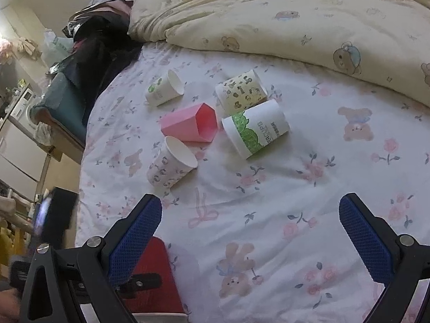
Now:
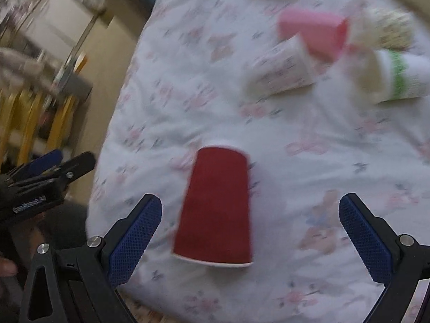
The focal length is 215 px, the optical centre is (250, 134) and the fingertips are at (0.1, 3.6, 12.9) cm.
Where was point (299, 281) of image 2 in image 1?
out of view
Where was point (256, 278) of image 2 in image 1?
out of view
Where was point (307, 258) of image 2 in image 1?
[231, 302]
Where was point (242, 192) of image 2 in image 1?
[167, 267]
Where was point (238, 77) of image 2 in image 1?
[147, 183]
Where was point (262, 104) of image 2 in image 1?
[166, 198]
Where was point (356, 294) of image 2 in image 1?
[292, 322]
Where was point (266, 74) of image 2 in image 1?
[154, 176]
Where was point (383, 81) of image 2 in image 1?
[232, 142]
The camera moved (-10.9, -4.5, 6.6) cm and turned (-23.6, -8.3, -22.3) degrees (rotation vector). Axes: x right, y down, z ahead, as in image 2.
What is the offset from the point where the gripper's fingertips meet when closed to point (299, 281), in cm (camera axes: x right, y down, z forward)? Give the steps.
Match in image 1: out of view, so can't triangulate
Estimated depth ≈ 19.1 cm
Right of the camera ≈ 5.3 cm
Down from the camera ≈ 16.2 cm
Offset = (right, down, depth) - fingertips = (5.3, 16.2, 19.1) - (0.1, 3.6, 12.9) = (5.2, 12.6, 6.2) cm
Is that point where the fingertips would close? no
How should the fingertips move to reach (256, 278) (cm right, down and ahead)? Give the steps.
Match in image 1: out of view, so can't triangulate
Estimated depth ≈ 20.4 cm
Right of the camera ≈ 0.6 cm
Down from the camera ≈ 16.3 cm
Offset = (right, down, depth) - fingertips = (0.6, 16.3, 20.4) - (0.1, 3.6, 12.9) = (0.5, 12.7, 7.5) cm
Is that point where the fingertips would close? no
